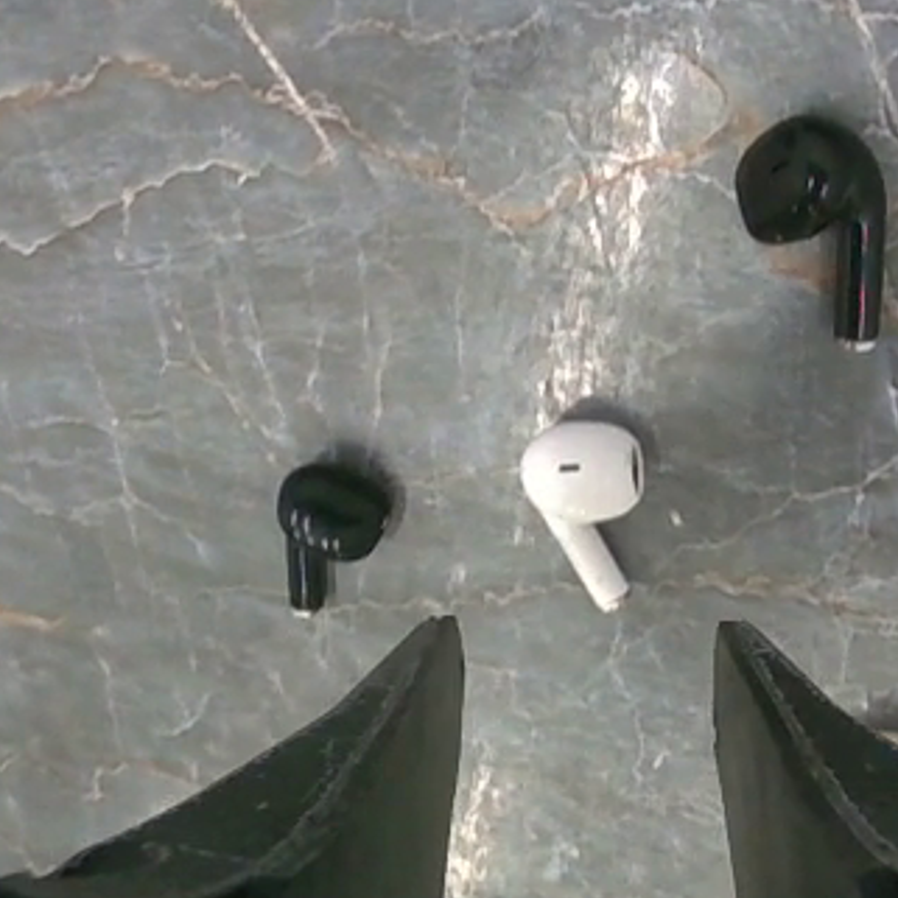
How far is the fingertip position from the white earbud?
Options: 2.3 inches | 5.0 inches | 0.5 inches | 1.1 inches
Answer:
1.1 inches
